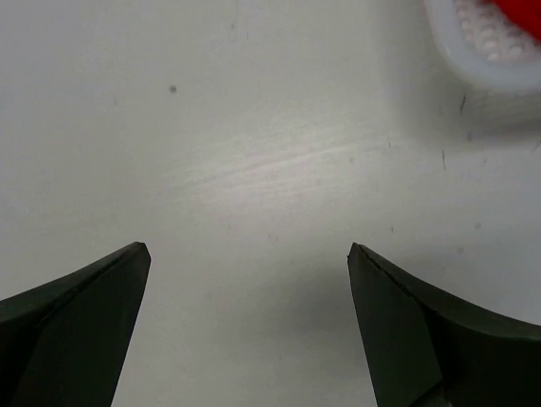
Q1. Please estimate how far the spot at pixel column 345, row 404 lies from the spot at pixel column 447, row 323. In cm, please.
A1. roughly 25.8 centimetres

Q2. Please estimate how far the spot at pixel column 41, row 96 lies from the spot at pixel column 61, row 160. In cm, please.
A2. roughly 6.4 centimetres

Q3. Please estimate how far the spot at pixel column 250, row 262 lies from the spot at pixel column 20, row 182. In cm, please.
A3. roughly 23.3 centimetres

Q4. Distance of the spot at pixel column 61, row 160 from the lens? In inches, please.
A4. roughly 13.3 inches

